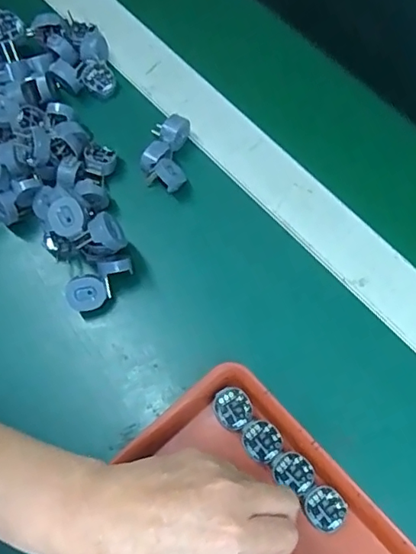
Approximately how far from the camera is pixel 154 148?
426 mm

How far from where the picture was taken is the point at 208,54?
576 millimetres

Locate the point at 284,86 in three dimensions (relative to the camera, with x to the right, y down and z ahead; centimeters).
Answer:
(7.8, -19.0, 52.4)

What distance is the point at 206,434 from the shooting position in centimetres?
35.8

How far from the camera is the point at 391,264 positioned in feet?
1.298

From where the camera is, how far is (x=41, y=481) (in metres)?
0.275

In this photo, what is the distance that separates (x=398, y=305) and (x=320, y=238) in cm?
8.0

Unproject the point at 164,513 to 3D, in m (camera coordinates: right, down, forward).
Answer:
(-0.022, 0.124, 0.268)

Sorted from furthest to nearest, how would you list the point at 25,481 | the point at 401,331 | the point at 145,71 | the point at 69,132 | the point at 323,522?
the point at 145,71 → the point at 69,132 → the point at 401,331 → the point at 323,522 → the point at 25,481

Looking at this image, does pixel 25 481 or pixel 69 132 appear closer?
pixel 25 481

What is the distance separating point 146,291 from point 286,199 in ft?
0.451

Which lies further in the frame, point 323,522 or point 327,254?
point 327,254

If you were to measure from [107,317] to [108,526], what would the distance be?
175 mm

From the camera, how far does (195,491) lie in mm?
279

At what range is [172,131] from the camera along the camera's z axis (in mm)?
431

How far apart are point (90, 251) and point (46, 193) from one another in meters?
0.061

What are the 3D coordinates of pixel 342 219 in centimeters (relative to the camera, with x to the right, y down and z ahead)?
(10.9, -4.6, 41.4)

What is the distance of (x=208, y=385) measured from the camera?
358mm

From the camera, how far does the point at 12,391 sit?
38.5cm

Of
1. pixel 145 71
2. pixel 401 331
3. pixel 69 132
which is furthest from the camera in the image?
pixel 145 71

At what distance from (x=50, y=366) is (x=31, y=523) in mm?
138

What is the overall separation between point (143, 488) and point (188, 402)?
8.3 cm

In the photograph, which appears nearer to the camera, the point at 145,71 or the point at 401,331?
the point at 401,331
